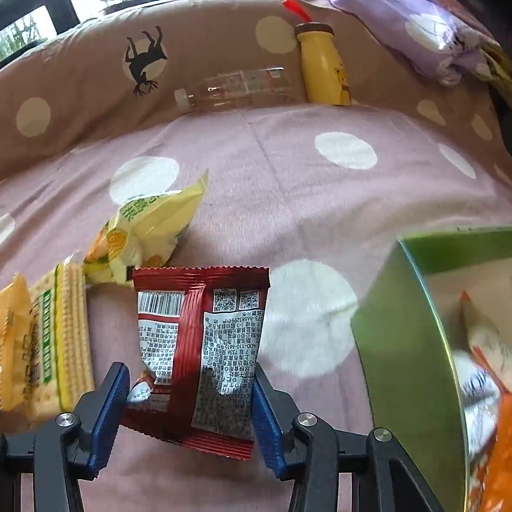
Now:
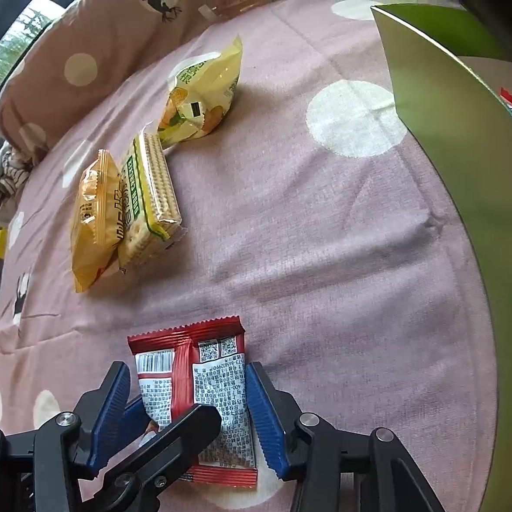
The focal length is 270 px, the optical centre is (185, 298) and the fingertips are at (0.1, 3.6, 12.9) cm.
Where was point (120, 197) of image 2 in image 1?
[30, 343]
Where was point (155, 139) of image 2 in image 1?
[79, 274]
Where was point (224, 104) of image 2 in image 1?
[163, 255]
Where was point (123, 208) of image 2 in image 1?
[32, 359]
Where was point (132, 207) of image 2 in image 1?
[42, 363]
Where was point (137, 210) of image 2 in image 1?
[49, 374]
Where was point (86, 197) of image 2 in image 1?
out of view
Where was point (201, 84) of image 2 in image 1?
[144, 226]
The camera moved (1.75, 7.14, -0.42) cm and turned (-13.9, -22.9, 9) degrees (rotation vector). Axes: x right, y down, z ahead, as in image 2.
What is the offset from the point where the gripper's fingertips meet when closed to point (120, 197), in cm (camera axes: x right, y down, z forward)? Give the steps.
In image 1: (30, 343)
Lens distortion: too large to triangulate
Depth by eye ≈ 18.1 cm
Right of the camera ≈ -4.7 cm
Down from the camera ≈ -7.3 cm
Offset = (right, down, depth) - fingertips = (-4.7, -7.3, 18.1) - (0.1, 3.6, 12.9) = (-4.8, -10.9, 5.2) cm
Between the fingers? no
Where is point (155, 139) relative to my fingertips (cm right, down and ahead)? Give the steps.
In image 1: (79, 274)
Lens distortion: too large to triangulate
Depth by eye ≈ 18.0 cm
Right of the camera ≈ -2.3 cm
Down from the camera ≈ -12.2 cm
Offset = (right, down, depth) - fingertips = (-2.3, -12.2, 18.0) - (0.1, 3.6, 12.9) = (-2.4, -15.8, 5.1) cm
Between the fingers? no
